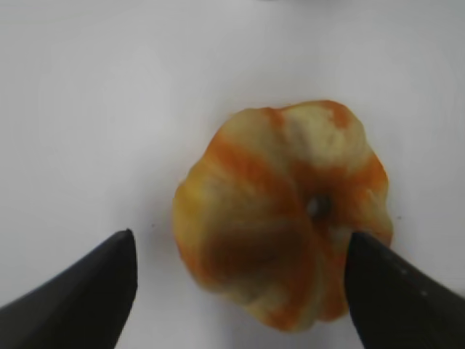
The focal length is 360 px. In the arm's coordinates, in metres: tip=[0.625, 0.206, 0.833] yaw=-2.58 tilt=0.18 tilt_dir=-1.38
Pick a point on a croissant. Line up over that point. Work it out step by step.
Croissant: pixel (283, 214)
Spot straight below the gripper: (238, 244)
Error right in the picture ~ 0.017 m
Error up in the picture ~ 0.010 m
Picture right, in the arm's axes = (cos(yaw), sin(yaw)) = (cos(-2.58), sin(-2.58)) = (-0.846, -0.533)
Picture up, in the arm's axes = (-sin(yaw), cos(yaw)) = (0.533, -0.846)
Move = error right * picture right + error up * picture up = 0.017 * (-0.846, -0.533) + 0.010 * (0.533, -0.846) = (-0.009, -0.018) m
Goal = tip + move = (0.625, 0.206) + (-0.009, -0.018) = (0.616, 0.188) m
Length of the move = sqrt((-0.009)**2 + (-0.018)**2) = 0.02012 m
Lined up before the move (within 0.02 m)? 0.02012 >= 0.02, so no
